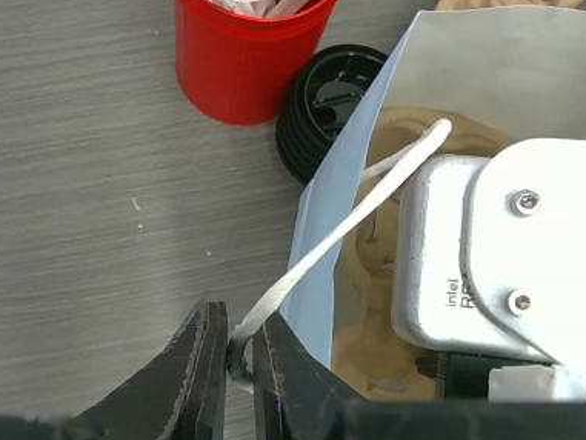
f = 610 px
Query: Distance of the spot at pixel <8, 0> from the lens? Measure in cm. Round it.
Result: 48 cm
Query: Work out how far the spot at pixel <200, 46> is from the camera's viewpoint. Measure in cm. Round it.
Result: 39 cm
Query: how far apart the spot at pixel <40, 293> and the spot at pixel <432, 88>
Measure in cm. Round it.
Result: 31 cm
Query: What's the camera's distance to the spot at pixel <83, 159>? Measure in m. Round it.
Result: 0.46 m
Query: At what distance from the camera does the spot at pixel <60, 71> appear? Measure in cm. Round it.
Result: 47 cm
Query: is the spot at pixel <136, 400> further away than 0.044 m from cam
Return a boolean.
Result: True
